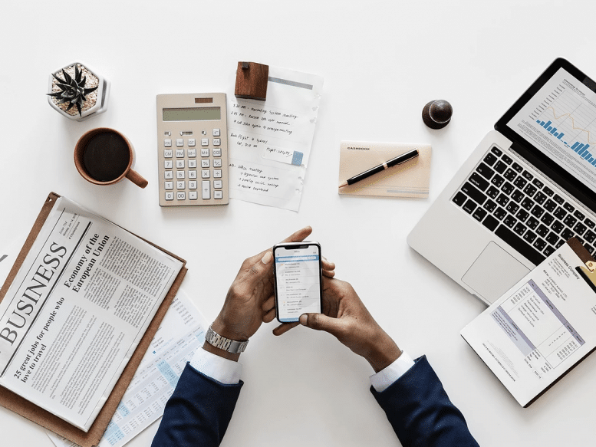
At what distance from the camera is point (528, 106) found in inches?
34.1

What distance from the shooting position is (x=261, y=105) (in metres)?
0.99

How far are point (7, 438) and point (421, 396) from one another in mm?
886

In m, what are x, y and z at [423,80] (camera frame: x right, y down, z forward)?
(0.28, -0.31, 0.98)

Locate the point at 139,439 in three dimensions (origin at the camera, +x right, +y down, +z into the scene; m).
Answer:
(-0.34, 0.47, 0.98)

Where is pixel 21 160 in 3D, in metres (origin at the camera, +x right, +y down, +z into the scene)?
(-0.61, -0.14, 1.00)

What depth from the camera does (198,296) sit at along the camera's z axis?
986 millimetres

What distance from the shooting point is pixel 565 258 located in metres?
0.90

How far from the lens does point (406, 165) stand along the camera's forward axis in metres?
0.97

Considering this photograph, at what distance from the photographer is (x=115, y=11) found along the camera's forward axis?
0.99m

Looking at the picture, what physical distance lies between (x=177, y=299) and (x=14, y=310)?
0.35 m

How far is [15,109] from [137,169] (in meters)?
0.30

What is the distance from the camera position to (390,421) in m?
0.93

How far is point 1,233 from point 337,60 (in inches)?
32.5

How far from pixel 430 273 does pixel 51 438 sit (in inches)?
35.2

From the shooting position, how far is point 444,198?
0.94 meters

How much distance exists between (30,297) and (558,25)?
1287 millimetres

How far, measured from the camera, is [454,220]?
3.08 ft
